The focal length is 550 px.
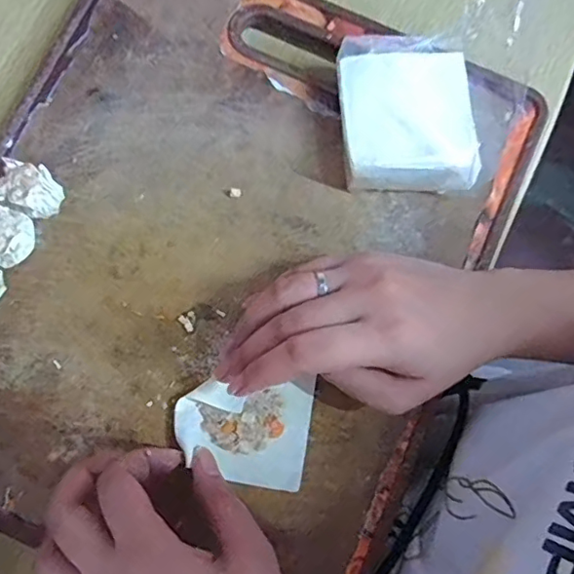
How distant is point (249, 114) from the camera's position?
359 millimetres

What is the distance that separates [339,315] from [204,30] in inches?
8.59

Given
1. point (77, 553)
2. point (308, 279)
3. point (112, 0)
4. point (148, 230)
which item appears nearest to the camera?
point (77, 553)

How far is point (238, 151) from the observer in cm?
35.2

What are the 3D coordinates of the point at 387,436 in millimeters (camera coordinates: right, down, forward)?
(56, 86, 316)

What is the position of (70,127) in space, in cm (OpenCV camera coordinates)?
(-13.3, -9.7, 33.8)

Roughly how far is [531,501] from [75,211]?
282 mm

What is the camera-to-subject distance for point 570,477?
0.235 meters

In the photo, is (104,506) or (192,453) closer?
(104,506)

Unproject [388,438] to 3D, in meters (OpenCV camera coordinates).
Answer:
(0.057, 0.087, 0.315)

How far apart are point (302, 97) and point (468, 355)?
0.192 meters

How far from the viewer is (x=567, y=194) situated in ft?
5.124

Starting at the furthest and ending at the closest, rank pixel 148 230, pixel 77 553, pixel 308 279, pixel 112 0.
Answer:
pixel 112 0
pixel 148 230
pixel 308 279
pixel 77 553

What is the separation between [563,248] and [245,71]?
4.616 ft

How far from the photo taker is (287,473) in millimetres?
299

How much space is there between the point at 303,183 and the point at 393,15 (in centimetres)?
15.3

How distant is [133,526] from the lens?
234 mm

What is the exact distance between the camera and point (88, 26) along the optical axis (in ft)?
1.174

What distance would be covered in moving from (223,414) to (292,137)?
0.176 metres

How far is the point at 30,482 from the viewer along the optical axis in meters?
0.280

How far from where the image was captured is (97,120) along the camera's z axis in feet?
1.119

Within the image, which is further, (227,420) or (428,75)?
(428,75)

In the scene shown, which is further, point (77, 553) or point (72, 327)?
point (72, 327)
